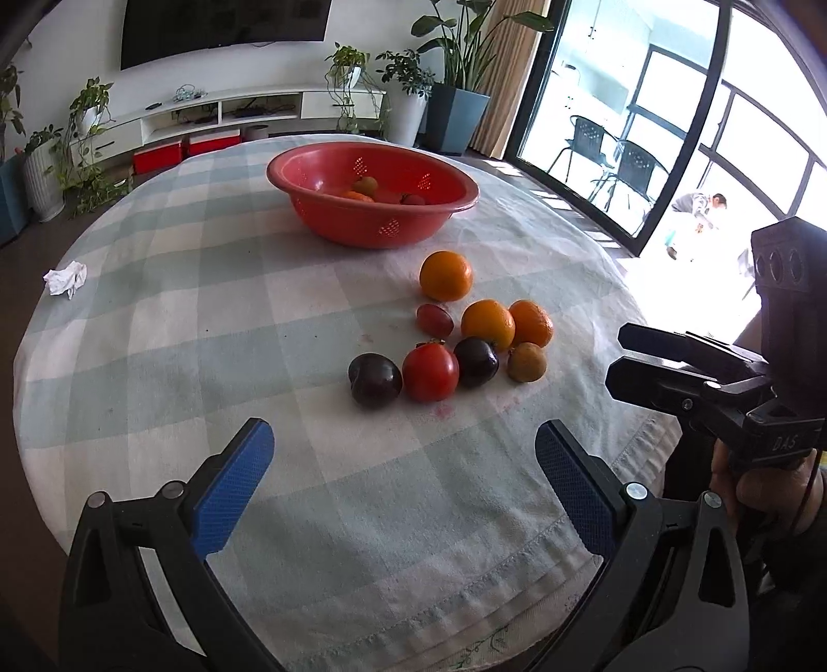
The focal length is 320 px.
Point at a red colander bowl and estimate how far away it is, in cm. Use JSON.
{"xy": [467, 187], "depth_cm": 28.1}
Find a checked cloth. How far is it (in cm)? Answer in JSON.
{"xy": [207, 321], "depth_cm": 19.0}
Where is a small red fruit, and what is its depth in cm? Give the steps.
Position in the image: (433, 319)
Endpoints: (419, 307), (449, 335)
Size in the image = √((449 - 419)² + (335 - 307)²) = 41 px
True size ≈ 2.8 cm
Distance from the camera = focal length · true size / size in the image = 320 · 2.8 / 41 = 21.9 cm
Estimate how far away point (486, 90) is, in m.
2.076
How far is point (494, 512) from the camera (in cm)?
14.1
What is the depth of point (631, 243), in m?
1.740
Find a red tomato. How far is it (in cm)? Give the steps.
Position in the image: (429, 371)
Endpoints: (426, 343), (434, 401)
Size in the image = √((434 - 426)² + (401 - 343)²) = 59 px
True size ≈ 3.3 cm
Distance from the camera = focal length · true size / size in the image = 320 · 3.3 / 59 = 17.9 cm
